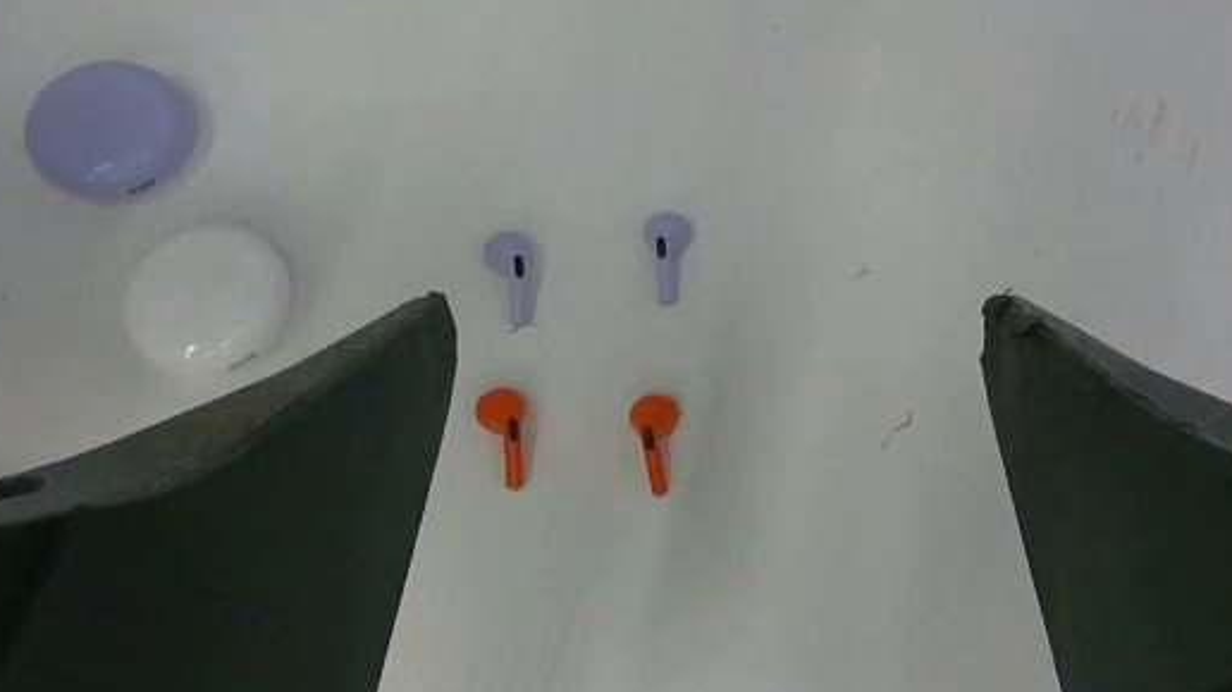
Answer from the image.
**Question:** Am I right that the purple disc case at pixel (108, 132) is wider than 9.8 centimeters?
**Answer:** No

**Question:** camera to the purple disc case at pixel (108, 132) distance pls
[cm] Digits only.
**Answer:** 30.2

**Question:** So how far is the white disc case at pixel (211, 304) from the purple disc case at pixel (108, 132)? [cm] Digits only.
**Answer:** 7.0

